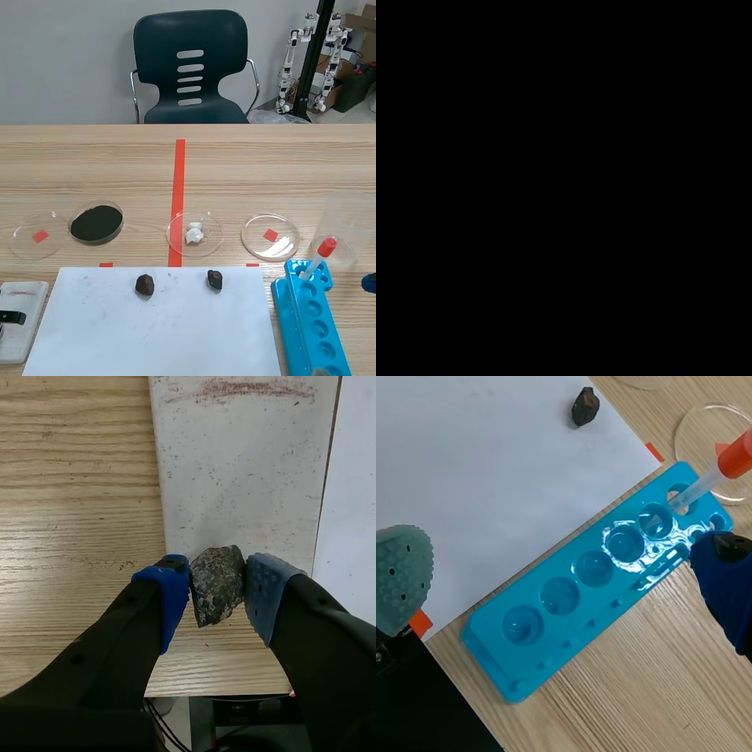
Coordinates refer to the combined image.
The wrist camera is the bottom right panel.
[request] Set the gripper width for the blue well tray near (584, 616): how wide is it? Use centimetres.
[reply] 5 centimeters, roughly.
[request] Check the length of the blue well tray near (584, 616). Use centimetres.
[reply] around 16 centimeters
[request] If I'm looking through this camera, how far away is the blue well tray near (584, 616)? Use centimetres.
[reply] Roughly 19 centimeters.
